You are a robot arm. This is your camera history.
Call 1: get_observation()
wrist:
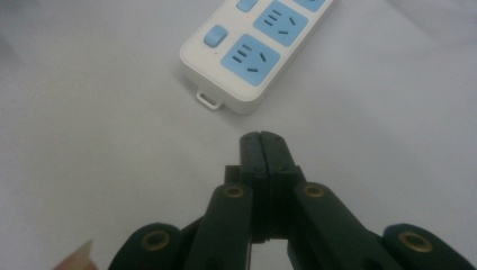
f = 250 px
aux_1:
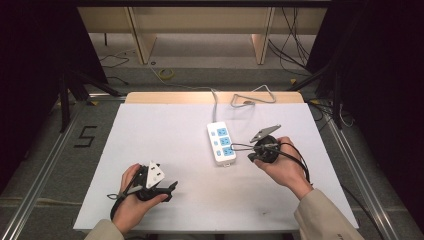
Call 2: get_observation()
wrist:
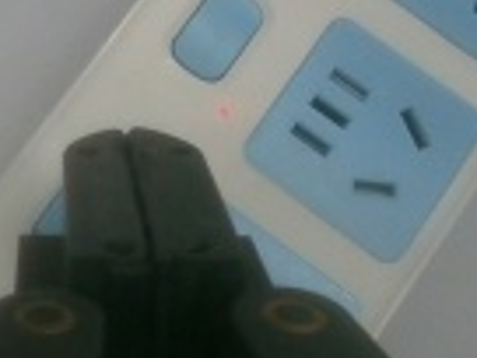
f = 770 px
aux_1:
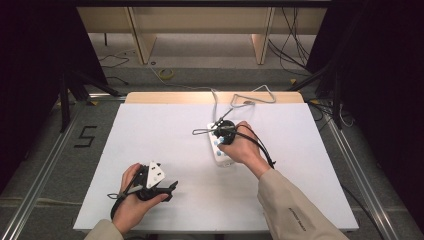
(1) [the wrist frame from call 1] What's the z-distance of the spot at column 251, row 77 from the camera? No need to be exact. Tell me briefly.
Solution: I'd say 18 cm.
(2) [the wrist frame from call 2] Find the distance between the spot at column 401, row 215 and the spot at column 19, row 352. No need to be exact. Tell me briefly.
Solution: Around 10 cm, point to point.
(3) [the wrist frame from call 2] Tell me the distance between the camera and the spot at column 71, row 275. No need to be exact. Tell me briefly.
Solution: The depth is 8 cm.
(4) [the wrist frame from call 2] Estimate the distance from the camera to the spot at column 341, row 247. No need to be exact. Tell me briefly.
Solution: Maybe 15 cm.
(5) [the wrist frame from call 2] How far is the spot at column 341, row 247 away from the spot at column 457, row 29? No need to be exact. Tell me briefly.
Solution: Best guess: 5 cm.
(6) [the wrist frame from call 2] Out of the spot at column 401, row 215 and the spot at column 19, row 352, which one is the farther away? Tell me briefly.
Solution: It's the spot at column 401, row 215.
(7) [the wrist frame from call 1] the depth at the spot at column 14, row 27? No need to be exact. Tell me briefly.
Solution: 21 cm.
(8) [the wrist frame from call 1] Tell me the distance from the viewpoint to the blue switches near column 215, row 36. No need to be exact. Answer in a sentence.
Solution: The camera is 19 cm from the blue switches near column 215, row 36.
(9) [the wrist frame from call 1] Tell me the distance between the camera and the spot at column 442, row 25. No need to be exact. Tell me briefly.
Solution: Somewhere near 24 cm.
